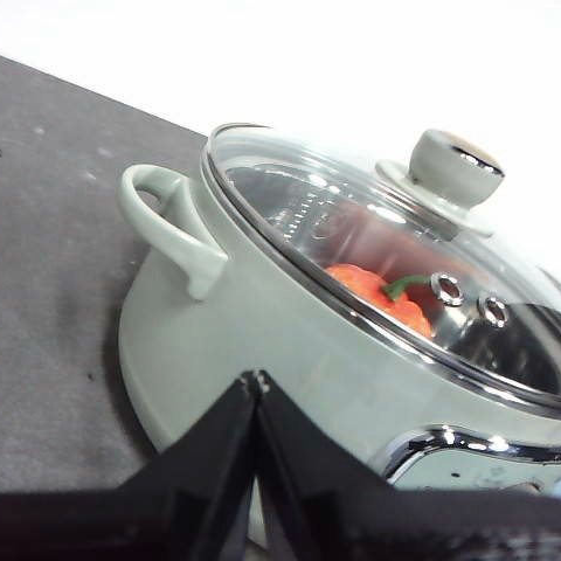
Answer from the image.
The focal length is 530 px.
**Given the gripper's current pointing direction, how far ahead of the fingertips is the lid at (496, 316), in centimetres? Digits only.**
17.2

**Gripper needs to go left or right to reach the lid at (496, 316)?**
right

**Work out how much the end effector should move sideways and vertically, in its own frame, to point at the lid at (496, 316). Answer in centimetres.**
14.2 right; 5.7 down

